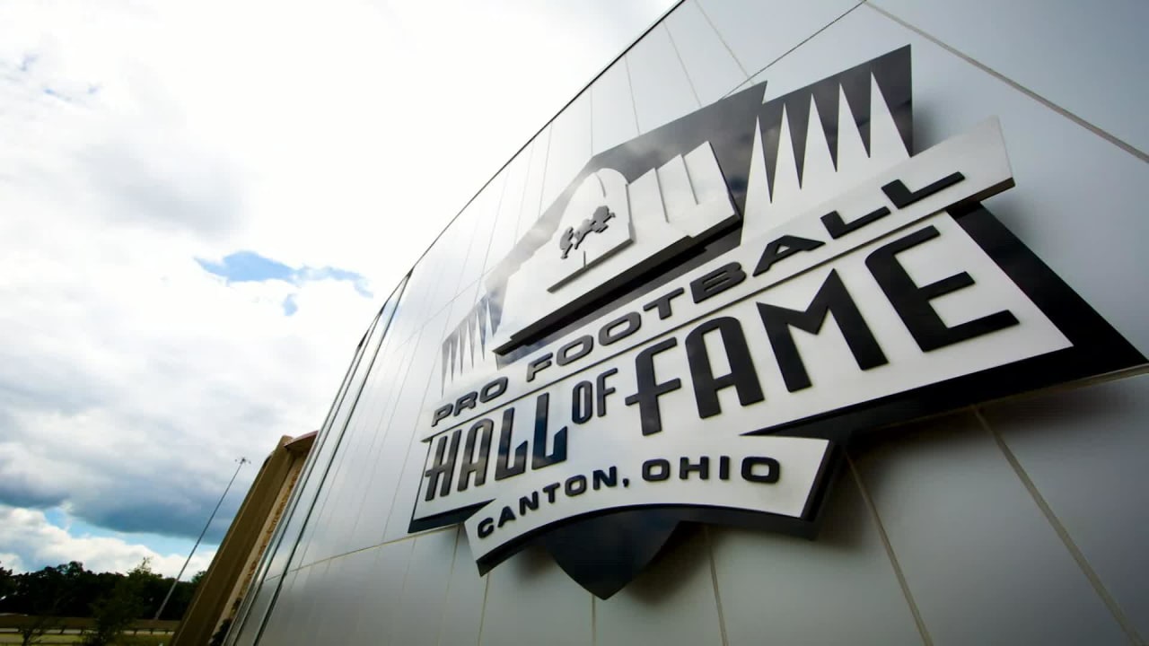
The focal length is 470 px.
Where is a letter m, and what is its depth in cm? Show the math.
Pixel: (812, 326)
Endpoints: (770, 338), (865, 324)
Size in the image = √((865 − 770)² + (338 − 324)²) = 96 px
True size ≈ 36.0 cm
Distance from the camera = focal length × true size ÷ size in the image = 470 × 36.0 ÷ 96 = 176.2 cm
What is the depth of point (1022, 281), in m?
1.410
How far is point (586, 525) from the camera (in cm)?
207.6
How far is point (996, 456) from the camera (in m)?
1.401
